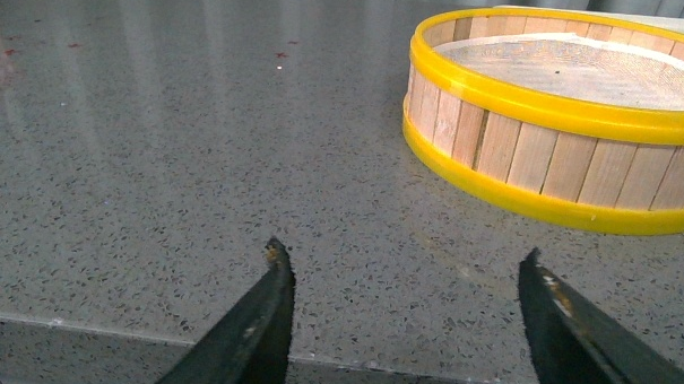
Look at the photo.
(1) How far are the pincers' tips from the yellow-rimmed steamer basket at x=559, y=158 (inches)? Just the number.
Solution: 5.9
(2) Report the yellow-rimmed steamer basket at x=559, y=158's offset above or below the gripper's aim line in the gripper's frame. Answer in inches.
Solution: 1.2 down
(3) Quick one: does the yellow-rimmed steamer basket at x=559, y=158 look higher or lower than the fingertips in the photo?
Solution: higher
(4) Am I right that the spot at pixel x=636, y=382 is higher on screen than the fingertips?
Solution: no
